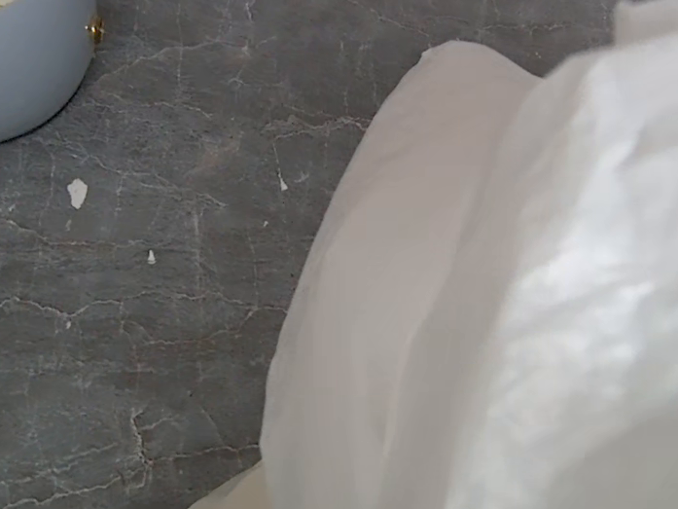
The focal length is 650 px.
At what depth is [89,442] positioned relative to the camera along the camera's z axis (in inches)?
7.86

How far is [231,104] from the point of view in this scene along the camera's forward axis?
25.4 cm

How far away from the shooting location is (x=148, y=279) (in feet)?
0.727

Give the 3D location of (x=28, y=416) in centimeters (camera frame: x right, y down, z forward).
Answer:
(-9.1, 4.4, 20.0)

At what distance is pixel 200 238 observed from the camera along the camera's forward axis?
9.08 inches

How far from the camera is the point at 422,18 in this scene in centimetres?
29.0

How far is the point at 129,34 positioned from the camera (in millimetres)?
258

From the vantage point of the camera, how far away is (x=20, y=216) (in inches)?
8.76

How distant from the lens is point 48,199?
0.743 ft

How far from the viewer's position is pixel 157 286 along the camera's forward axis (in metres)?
0.221
